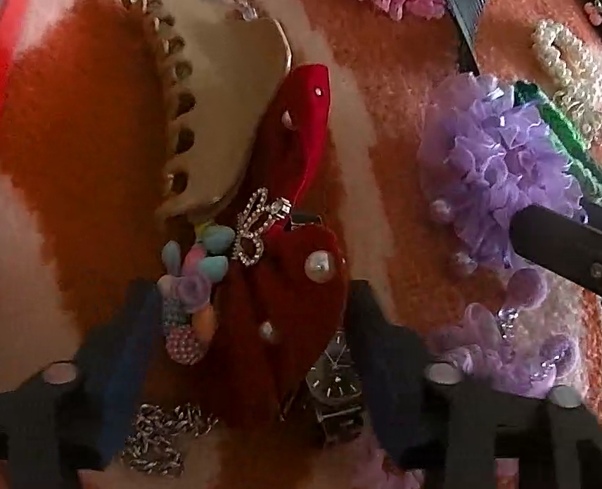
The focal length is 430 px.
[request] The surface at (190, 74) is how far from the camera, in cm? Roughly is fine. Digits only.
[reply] 15
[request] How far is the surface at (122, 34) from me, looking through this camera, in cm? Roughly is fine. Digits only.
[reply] 17
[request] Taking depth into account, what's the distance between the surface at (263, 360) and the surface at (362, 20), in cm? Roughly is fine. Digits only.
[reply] 18
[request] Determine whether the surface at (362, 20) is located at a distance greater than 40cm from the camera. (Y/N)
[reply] N
